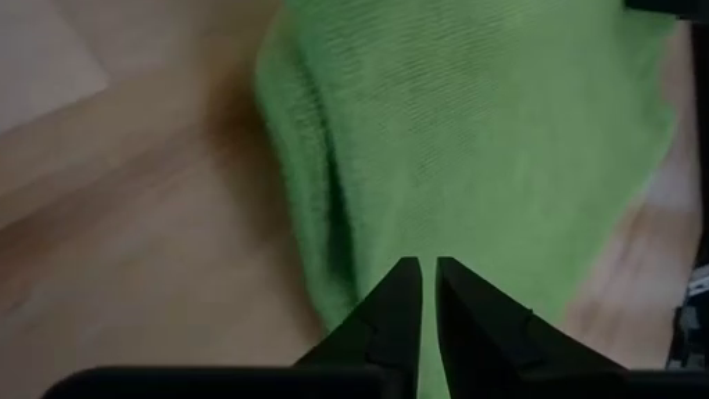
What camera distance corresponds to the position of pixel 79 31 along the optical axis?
0.272 ft

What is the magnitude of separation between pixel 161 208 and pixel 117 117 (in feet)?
0.064

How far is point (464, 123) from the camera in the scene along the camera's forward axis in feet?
0.509

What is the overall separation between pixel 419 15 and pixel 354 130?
0.147ft

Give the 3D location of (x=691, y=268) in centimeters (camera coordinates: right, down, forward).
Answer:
(41.0, 8.4, 51.0)

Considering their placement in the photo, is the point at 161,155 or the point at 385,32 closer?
the point at 161,155

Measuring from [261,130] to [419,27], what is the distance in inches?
2.37

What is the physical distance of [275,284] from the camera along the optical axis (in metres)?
0.114

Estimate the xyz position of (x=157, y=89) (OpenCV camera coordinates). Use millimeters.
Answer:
(-39, -22, 92)

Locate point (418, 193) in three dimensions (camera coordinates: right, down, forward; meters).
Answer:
(0.020, -0.002, 0.140)

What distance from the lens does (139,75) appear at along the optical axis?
0.295 ft

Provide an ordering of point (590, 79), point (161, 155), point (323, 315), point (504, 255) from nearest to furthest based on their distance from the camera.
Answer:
point (161, 155), point (323, 315), point (504, 255), point (590, 79)

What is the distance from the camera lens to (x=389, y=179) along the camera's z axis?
12.9 centimetres

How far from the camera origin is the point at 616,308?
317 millimetres

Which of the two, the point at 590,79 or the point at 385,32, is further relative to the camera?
the point at 590,79

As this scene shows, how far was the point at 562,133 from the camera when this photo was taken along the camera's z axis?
0.705 feet

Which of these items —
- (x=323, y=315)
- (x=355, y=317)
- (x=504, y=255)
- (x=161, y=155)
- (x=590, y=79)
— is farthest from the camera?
(x=590, y=79)

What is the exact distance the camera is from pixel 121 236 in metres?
0.090

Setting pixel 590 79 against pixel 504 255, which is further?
pixel 590 79

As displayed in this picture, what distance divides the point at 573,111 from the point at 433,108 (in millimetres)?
120

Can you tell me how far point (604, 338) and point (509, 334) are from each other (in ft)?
0.957

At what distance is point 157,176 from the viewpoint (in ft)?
0.307

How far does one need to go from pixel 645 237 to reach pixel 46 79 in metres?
0.409
